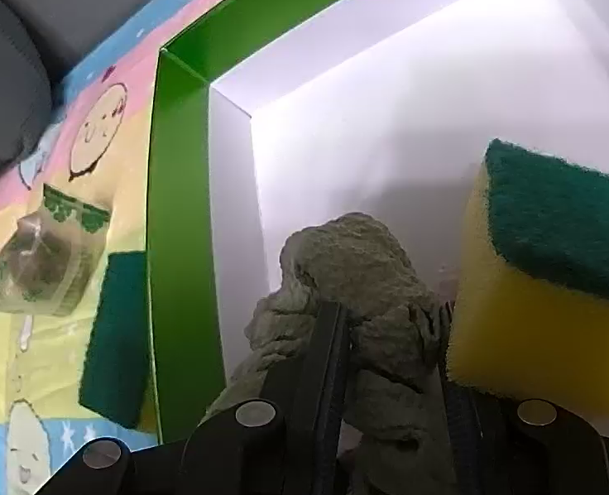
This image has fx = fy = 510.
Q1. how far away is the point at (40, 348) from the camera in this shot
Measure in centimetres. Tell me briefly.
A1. About 36.4cm from the camera.

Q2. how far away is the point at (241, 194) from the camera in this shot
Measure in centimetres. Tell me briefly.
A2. About 24.0cm from the camera.

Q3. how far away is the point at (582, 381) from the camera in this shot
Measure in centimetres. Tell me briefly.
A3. About 8.1cm from the camera.

